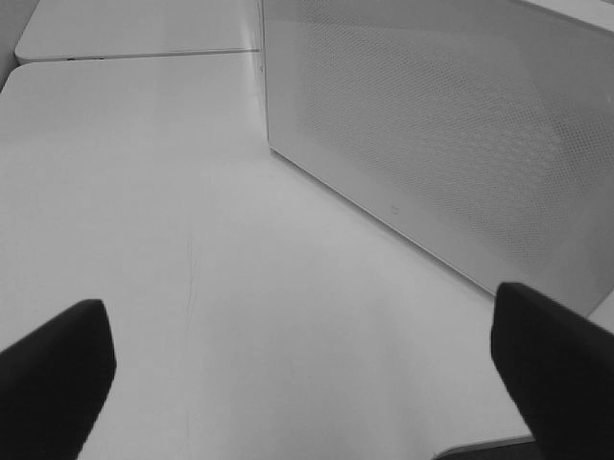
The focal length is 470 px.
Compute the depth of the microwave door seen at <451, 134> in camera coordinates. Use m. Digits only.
0.347
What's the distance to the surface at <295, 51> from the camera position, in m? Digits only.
0.432
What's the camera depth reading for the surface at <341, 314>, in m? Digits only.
0.411
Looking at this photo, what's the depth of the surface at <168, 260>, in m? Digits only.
0.449
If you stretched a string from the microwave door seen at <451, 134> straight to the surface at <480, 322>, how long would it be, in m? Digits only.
0.170
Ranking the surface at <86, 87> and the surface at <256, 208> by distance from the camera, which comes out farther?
surface at <86, 87>
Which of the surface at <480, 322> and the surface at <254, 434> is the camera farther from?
surface at <480, 322>
